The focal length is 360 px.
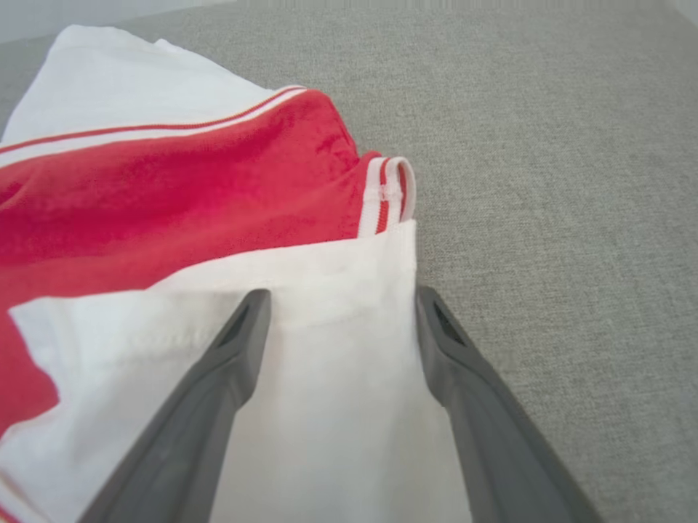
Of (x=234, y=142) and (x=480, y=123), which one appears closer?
(x=234, y=142)

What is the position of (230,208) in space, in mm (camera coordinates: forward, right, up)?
(149, -49, 22)

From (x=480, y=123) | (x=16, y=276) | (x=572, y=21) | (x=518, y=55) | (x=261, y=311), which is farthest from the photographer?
(x=572, y=21)

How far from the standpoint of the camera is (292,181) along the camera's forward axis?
0.494 feet

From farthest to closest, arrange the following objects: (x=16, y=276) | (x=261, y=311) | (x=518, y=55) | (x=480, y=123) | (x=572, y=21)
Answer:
1. (x=572, y=21)
2. (x=518, y=55)
3. (x=480, y=123)
4. (x=16, y=276)
5. (x=261, y=311)

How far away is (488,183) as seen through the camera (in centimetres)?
16.1

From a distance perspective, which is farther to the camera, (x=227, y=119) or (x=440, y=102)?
(x=440, y=102)

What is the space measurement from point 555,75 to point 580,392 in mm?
177

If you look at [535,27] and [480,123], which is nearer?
[480,123]

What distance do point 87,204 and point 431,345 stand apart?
0.136 m

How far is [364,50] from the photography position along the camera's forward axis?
225 millimetres

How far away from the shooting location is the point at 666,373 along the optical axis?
11.6cm

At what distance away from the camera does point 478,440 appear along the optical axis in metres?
0.065

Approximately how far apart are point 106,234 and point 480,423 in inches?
5.86

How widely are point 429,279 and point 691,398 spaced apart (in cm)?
9.8

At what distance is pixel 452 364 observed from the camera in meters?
0.080

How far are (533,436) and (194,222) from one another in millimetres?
137

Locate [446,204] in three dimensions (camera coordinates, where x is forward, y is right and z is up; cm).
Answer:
(15.6, 4.2, 2.5)

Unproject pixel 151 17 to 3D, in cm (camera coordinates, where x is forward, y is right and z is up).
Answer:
(28.8, -15.5, 19.1)

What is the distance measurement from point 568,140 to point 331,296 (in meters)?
0.144

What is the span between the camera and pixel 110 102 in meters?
0.163

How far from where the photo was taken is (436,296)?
10.4 cm

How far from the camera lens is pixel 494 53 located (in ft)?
0.712
